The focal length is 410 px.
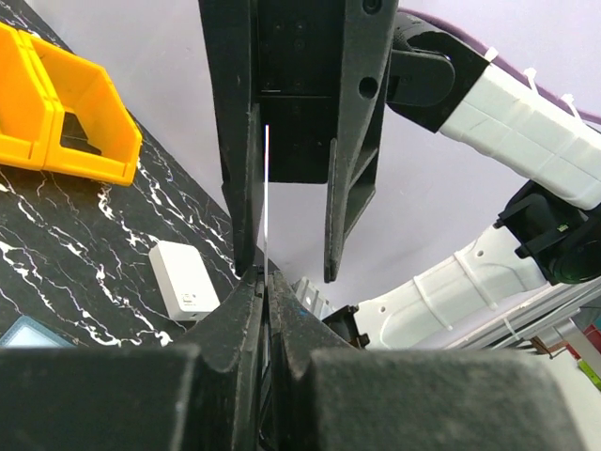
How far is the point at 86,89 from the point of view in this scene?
1.818 feet

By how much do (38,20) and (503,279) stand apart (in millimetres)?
818

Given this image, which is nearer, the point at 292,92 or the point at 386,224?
the point at 292,92

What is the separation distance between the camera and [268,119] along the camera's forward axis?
0.209 meters

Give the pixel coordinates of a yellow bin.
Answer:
(101, 155)

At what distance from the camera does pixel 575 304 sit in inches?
27.82

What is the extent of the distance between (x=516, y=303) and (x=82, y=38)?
925 mm

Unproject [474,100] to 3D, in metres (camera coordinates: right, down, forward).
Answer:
(0.121, -0.088, 0.293)

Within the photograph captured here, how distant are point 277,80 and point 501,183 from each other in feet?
1.931

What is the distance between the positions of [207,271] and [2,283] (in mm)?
280

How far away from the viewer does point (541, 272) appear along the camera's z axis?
405mm

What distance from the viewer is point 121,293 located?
434 millimetres

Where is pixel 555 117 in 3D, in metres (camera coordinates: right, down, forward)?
(0.192, -0.081, 0.319)

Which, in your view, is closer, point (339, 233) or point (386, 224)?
point (339, 233)

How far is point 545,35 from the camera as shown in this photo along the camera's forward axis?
0.599m

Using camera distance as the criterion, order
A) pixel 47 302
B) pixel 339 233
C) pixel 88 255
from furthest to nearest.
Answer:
pixel 88 255 > pixel 47 302 > pixel 339 233

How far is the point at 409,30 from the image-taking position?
0.271 meters

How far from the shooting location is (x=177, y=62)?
0.698 m
